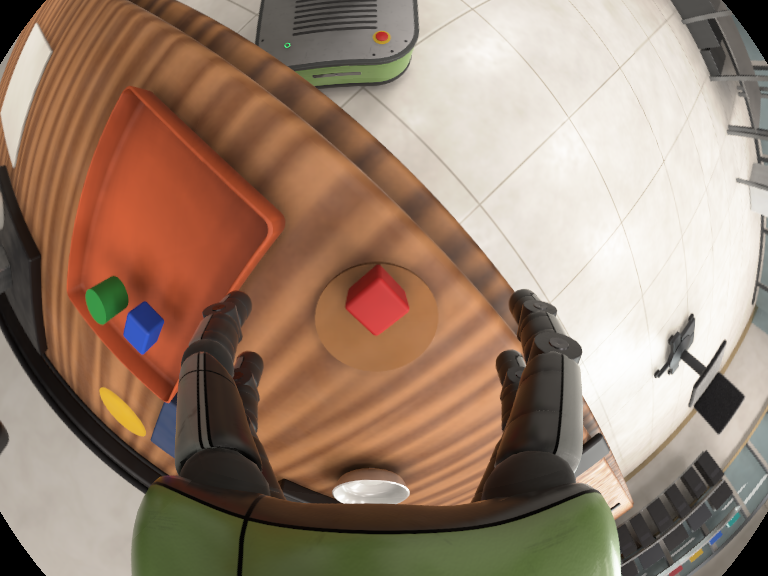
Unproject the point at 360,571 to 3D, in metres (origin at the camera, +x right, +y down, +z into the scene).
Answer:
(-0.002, 0.030, 0.017)

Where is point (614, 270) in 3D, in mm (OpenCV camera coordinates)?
(1222, -93, 1049)

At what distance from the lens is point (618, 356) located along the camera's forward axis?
129.9cm

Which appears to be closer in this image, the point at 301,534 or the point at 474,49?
the point at 301,534

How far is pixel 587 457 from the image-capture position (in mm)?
344

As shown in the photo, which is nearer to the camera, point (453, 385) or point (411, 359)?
point (411, 359)

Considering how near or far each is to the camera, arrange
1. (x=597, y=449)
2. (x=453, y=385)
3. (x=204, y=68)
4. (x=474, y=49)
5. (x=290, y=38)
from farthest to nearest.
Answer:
(x=474, y=49) > (x=290, y=38) > (x=597, y=449) > (x=453, y=385) > (x=204, y=68)

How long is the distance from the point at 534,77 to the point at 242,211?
3.876ft

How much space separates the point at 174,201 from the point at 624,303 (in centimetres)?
187.7

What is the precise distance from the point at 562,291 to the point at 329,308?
1.244m

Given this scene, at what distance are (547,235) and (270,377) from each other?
44.46 inches

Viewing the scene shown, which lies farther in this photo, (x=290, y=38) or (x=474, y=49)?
(x=474, y=49)

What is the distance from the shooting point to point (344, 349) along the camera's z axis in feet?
0.726

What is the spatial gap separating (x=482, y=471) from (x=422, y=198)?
40.2cm

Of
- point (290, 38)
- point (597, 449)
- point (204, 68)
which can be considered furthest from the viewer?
point (290, 38)

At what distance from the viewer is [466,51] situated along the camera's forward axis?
0.683m

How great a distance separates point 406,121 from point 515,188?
479 mm

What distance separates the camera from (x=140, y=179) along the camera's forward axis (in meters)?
0.154

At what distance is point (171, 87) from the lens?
129mm

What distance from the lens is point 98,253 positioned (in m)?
0.173

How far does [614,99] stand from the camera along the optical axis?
708 mm

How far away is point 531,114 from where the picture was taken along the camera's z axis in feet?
2.553

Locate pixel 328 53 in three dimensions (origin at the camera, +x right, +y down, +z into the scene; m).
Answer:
(-0.145, -0.612, 0.500)
